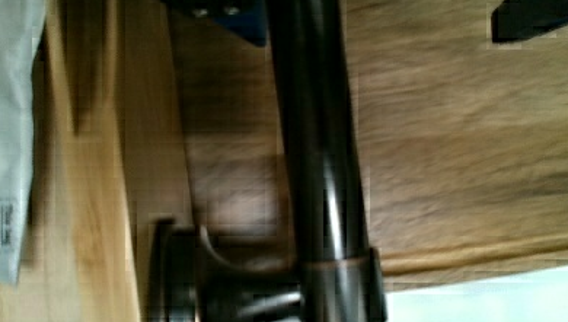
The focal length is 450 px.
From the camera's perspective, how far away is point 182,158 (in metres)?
0.188

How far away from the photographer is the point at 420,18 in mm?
202

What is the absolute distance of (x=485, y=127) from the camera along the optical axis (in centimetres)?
20.2

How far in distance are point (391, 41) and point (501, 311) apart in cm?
14.0

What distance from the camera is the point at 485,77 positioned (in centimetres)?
20.3

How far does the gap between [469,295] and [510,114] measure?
8.8 centimetres

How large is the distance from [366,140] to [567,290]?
0.127 meters

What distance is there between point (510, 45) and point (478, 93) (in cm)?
2.7

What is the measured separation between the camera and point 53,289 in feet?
0.657

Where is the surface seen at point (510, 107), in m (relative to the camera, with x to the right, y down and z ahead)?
(0.102, -0.024, 0.203)

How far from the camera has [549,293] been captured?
0.218 metres

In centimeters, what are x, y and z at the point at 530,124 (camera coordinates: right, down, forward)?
(11.2, -1.7, 20.3)

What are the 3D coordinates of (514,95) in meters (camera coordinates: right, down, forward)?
(0.105, -0.030, 0.203)

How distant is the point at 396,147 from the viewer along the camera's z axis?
200 millimetres

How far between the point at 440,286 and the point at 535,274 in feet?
0.156

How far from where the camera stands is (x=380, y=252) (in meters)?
0.199

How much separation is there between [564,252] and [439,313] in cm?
6.3

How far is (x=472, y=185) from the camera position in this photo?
0.201 meters

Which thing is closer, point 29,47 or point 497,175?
point 29,47
